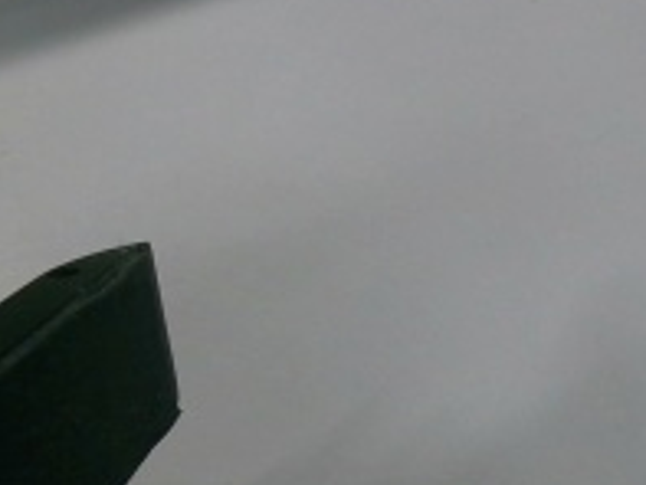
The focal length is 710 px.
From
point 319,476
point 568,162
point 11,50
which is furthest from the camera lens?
point 11,50

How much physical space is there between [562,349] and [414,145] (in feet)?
0.22

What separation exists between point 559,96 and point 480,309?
0.08m

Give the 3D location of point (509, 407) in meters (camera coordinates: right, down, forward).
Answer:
(0.037, 0.033, 0.136)

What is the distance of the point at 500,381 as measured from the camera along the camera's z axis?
0.459 feet

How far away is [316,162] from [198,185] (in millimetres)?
28

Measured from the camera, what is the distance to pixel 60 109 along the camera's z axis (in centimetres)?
19.0

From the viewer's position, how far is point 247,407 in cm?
13.8

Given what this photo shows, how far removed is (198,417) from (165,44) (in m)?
0.11

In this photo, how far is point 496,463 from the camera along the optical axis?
5.08 inches

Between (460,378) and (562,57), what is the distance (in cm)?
11.4

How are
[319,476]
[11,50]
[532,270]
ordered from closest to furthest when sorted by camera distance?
[319,476] < [532,270] < [11,50]

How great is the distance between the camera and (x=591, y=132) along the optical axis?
0.610ft

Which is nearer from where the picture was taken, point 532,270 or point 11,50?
point 532,270

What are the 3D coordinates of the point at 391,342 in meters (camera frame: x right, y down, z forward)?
(0.015, 0.021, 0.146)

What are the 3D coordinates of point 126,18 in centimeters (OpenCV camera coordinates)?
(-5.2, -6.1, 21.3)

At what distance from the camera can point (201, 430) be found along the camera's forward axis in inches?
5.35

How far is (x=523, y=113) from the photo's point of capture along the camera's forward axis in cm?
19.0

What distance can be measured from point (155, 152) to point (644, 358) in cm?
12.3

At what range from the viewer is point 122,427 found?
8.5cm

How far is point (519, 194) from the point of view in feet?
0.56

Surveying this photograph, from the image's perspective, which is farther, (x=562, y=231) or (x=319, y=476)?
(x=562, y=231)

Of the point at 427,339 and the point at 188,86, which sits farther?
the point at 188,86
